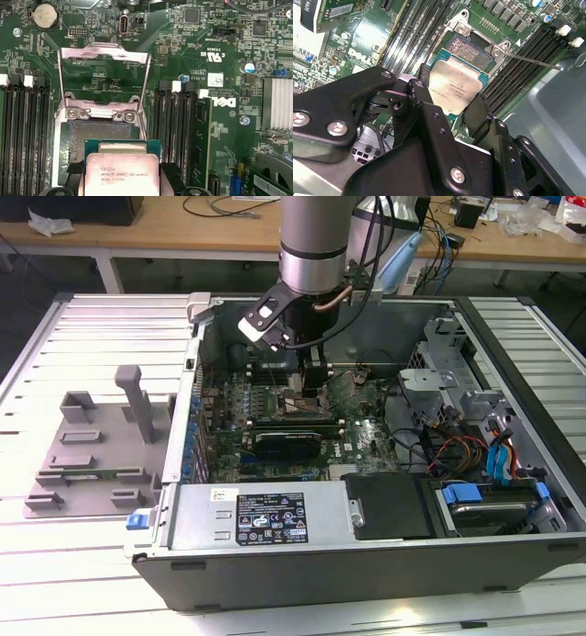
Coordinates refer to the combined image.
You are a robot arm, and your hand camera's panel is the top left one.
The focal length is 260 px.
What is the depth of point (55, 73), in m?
0.219
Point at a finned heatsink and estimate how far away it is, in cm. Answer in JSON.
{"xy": [291, 103], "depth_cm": 20.8}
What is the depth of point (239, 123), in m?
0.218
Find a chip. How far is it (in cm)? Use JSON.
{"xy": [121, 184], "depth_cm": 14.4}
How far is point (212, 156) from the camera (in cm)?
21.8
